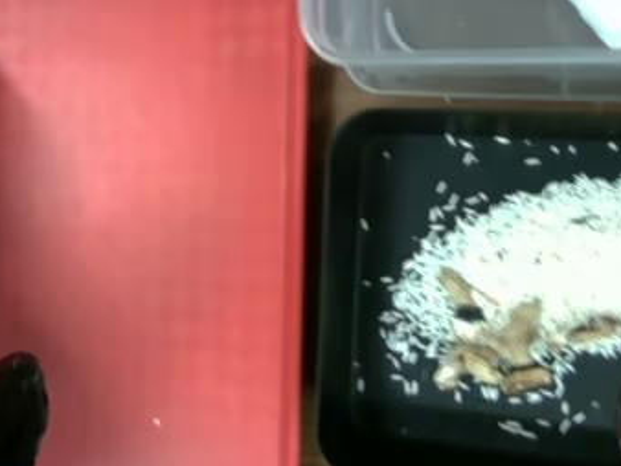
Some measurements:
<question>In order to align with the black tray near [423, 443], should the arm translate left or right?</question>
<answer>right</answer>
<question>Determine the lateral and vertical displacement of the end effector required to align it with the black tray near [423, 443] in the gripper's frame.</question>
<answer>right 1.9 inches, down 7.8 inches</answer>
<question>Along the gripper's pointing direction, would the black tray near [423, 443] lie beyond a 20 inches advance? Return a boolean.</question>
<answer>false</answer>
